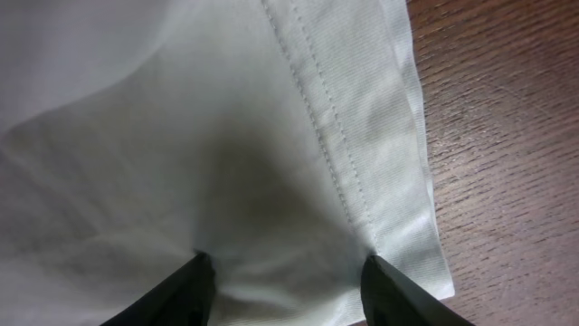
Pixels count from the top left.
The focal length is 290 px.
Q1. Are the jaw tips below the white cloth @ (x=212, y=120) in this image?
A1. yes

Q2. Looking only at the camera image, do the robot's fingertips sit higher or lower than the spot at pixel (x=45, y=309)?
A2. higher

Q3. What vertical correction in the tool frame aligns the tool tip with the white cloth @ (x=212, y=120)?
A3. 4.8 cm up

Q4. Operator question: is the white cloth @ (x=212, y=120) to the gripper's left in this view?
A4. yes

